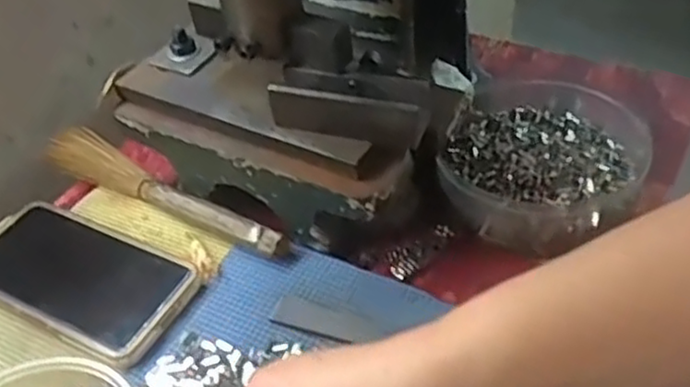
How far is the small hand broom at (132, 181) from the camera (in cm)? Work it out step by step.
Edge pixels: (52, 138), (286, 254)
Physical size ≈ 18.4 cm
Size in the image = √((286 − 52)² + (254 − 138)²) = 261 px
Focal length ≈ 700 px
Depth = focal length × physical size ÷ size in the image = 700 × 18.4 ÷ 261 = 49.3 cm
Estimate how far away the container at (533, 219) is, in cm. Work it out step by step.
Edge pixels: (436, 163), (651, 163)
Physical size ≈ 14.4 cm
Size in the image = 651 − 436 = 215 px
Depth = focal length × physical size ÷ size in the image = 700 × 14.4 ÷ 215 = 46.9 cm
